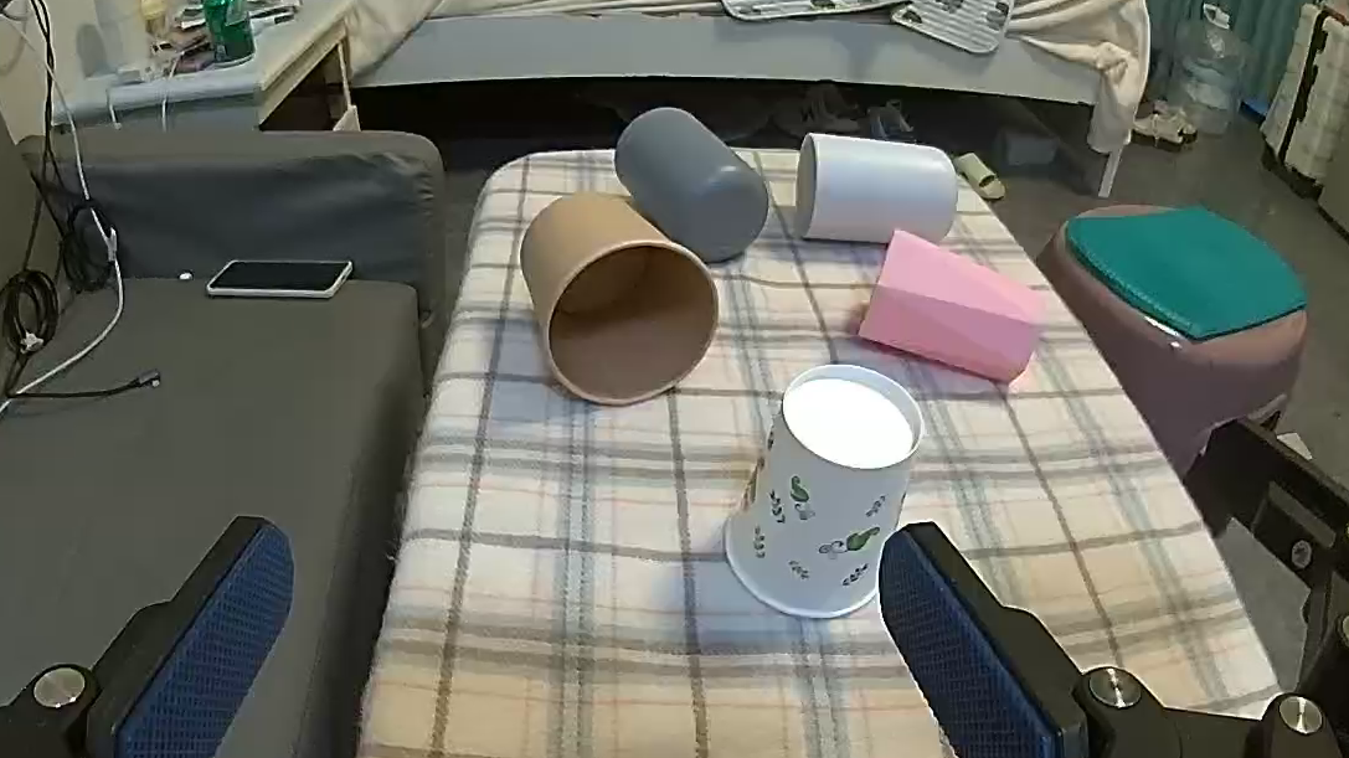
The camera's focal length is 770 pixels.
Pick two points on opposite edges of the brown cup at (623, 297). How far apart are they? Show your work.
Physical size ≈ 10.8 cm
Endpoints: (597, 193), (648, 397)
Apparent size = √((648 - 597)² + (397 - 193)²) = 210 px
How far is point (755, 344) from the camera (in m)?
0.422
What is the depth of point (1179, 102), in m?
2.098
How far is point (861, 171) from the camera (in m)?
0.466
